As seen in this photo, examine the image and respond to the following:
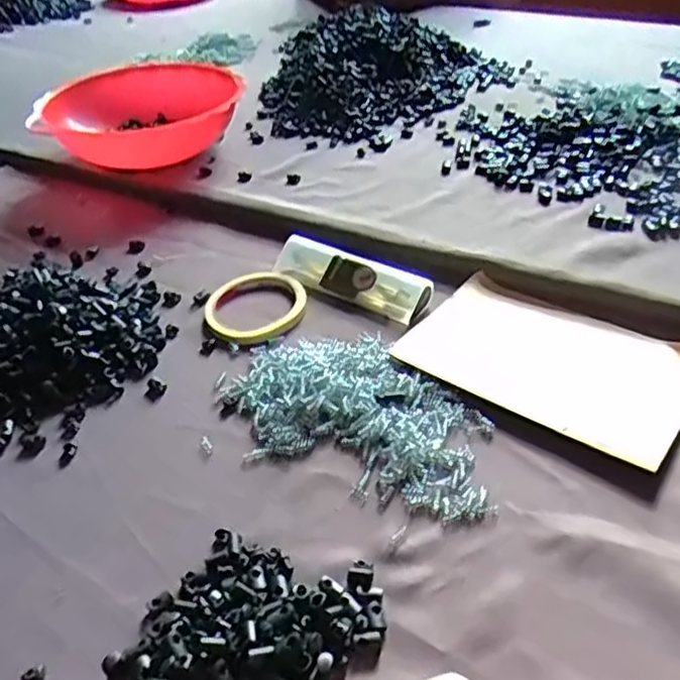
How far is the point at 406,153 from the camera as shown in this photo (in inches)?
32.81

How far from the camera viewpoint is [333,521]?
41.7cm

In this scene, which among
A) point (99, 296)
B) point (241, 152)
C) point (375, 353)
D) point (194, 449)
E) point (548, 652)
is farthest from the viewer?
point (241, 152)

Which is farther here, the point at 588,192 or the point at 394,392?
the point at 588,192

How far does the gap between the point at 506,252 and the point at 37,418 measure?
0.432m

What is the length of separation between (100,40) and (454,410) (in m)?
1.260

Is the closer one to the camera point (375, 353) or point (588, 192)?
point (375, 353)

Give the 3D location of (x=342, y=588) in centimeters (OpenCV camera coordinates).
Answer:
(0.1, 14.1, 37.3)

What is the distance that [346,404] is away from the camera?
482 millimetres

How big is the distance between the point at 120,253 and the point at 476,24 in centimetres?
98.9

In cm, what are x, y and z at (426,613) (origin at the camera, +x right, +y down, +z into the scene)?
(4.8, 15.3, 36.6)

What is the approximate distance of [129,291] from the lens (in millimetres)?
634

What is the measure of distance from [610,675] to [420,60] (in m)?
0.916

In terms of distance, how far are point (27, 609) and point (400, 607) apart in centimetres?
21.6

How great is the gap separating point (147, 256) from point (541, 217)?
0.410 meters

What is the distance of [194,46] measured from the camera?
1.239 metres

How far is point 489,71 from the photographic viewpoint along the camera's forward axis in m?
1.061

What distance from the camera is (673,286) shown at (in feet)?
1.830

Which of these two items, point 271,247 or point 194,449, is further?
point 271,247

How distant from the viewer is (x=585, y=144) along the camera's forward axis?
0.785 metres

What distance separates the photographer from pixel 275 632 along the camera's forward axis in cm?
34.6

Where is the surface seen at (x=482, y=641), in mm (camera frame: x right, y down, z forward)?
(77, 162, 354)

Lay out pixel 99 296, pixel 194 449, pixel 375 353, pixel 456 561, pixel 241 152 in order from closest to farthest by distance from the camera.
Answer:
1. pixel 456 561
2. pixel 194 449
3. pixel 375 353
4. pixel 99 296
5. pixel 241 152
